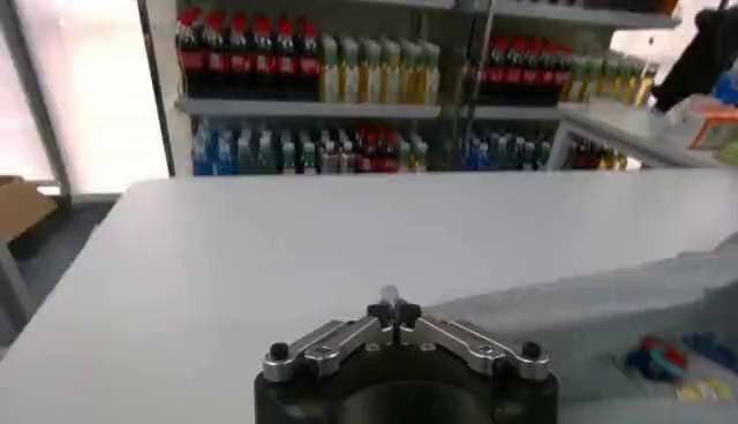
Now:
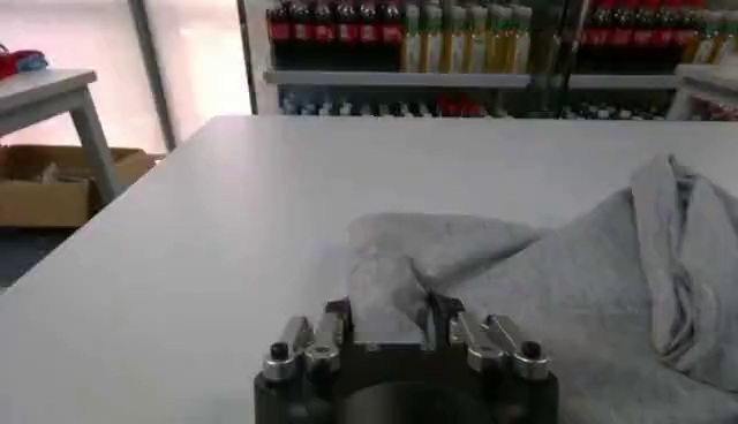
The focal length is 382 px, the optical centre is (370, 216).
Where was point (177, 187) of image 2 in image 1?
[108, 285]
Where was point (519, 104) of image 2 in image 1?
[432, 130]
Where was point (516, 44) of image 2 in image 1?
[426, 78]
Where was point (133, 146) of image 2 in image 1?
[7, 173]
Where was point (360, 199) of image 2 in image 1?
[307, 287]
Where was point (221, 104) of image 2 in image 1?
[122, 125]
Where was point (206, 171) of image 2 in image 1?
[139, 259]
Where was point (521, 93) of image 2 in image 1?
[434, 122]
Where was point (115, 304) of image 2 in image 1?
out of view
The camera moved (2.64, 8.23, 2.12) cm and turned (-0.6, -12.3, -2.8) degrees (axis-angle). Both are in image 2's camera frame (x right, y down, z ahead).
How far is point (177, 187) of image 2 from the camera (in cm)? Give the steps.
In image 1: (108, 285)
Lens distortion: small
Corrected for the turn = (108, 285) rotated by (0.6, 12.3, 2.8) degrees = (212, 264)
Shift in y = 264 − 187 = 77 px
Pixels from centre = 264 − 216 = 48 px
Depth = (focal length × move down − pixels from centre × move ahead) ÷ shift = (382 × 8.23 − 48 × 2.12) ÷ 77 = (3143.86 − 101.76) ÷ 77 = 3042.1 ÷ 77 = 39.5 cm
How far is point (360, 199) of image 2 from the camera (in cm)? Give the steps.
In image 1: (307, 287)
Lens distortion: small
Corrected for the turn = (307, 287) rotated by (0.6, 12.3, 2.8) degrees = (386, 281)
Shift in y = 281 − 199 = 82 px
Pixels from centre = 281 − 216 = 65 px
Depth = (focal length × move down − pixels from centre × move ahead) ÷ shift = (382 × 8.23 − 65 × 2.12) ÷ 82 = (3143.86 − 137.8) ÷ 82 = 3006.06 ÷ 82 = 36.7 cm
